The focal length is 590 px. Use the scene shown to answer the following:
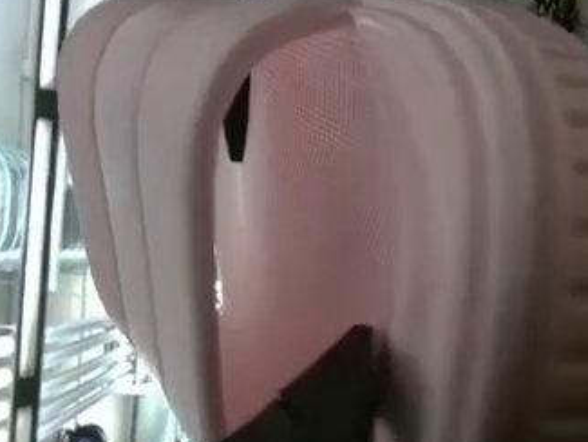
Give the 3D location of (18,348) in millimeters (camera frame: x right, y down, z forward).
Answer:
(-1189, 562, 2703)

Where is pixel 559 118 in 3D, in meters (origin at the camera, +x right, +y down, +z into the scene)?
(0.033, -0.013, 0.069)

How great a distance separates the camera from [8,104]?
3191mm

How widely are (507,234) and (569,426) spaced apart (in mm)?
24

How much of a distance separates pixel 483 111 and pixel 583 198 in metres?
0.016

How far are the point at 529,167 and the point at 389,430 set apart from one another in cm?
4.2

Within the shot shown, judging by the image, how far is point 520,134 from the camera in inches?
2.70

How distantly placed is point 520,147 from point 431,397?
0.034 metres

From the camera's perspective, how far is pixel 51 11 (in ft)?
9.847

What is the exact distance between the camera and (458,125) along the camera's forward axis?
0.074 meters

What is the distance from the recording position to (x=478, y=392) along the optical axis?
0.223ft

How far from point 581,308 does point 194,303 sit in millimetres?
70

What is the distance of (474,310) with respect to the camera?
0.228 feet

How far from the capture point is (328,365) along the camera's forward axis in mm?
85

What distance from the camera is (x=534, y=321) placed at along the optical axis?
66 mm

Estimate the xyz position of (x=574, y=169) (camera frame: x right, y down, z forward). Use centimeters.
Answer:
(3.3, -0.6, 6.7)

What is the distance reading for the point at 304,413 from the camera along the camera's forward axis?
6.9cm
